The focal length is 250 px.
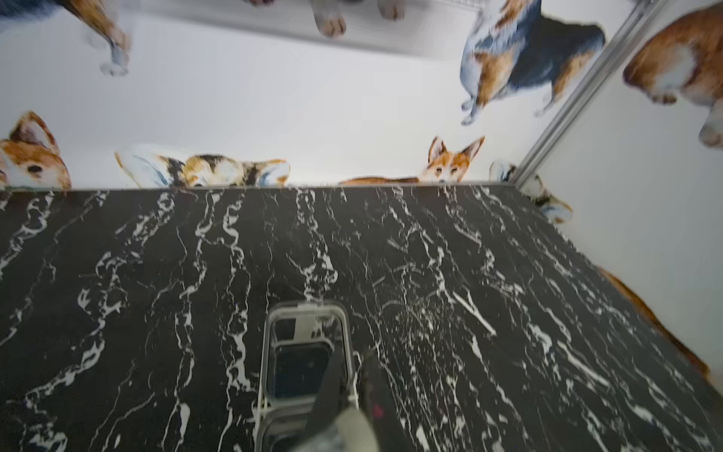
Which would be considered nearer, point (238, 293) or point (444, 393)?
point (444, 393)

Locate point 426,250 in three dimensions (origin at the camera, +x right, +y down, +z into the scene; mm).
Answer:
(135, 51, 472)

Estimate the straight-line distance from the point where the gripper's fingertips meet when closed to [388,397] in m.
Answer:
0.026

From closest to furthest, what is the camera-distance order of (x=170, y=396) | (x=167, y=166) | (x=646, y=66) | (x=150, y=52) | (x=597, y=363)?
1. (x=170, y=396)
2. (x=150, y=52)
3. (x=597, y=363)
4. (x=167, y=166)
5. (x=646, y=66)

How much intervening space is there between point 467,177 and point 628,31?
38.4cm

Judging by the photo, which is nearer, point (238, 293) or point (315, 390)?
point (315, 390)

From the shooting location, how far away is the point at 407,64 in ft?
1.498

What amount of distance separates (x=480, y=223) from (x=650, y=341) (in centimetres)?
32.2

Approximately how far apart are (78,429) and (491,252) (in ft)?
1.987

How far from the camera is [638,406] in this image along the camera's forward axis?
0.355 m

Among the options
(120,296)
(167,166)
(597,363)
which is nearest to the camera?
(120,296)

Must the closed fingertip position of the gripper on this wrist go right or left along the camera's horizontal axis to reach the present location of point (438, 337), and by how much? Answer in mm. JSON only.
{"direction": "right", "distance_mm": 121}

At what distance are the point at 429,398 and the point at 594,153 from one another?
0.632m

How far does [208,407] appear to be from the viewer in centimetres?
26.5

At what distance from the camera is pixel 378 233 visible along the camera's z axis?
477 mm

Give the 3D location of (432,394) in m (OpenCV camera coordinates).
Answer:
(0.098, 0.202, 0.314)

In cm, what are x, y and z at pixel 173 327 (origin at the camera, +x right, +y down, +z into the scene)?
(-21.8, 12.2, 30.6)

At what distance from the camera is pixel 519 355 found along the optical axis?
37.1 centimetres

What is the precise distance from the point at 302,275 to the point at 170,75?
13.45 inches

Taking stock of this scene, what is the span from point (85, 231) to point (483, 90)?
730 millimetres

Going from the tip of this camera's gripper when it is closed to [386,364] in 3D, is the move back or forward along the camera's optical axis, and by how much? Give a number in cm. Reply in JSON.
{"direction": "forward", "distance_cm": 23.2}

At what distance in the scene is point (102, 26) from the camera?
325 mm

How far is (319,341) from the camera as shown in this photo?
12.95 inches

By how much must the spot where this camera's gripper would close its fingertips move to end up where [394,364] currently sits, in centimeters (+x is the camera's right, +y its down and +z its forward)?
(5.3, 12.4, 23.4)

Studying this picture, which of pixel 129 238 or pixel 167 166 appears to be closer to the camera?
pixel 129 238

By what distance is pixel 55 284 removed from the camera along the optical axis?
312mm

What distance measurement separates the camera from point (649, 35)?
482 mm
